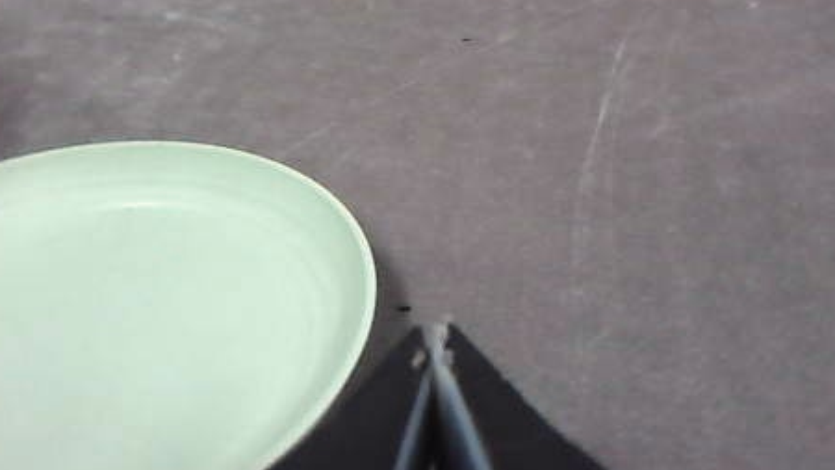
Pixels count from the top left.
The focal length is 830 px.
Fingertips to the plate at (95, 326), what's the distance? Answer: 202 millimetres
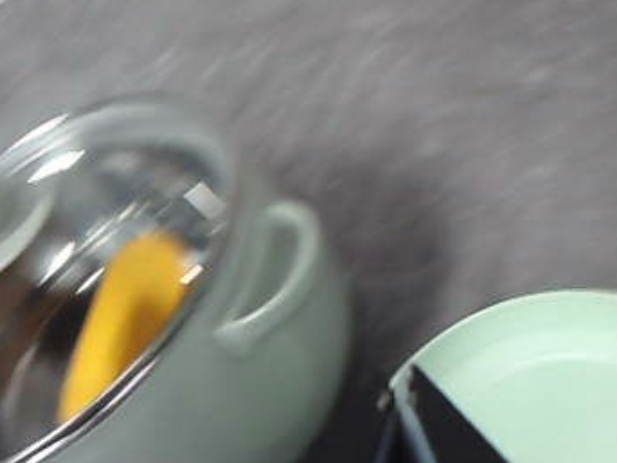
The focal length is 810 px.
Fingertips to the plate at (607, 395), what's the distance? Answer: 272 millimetres
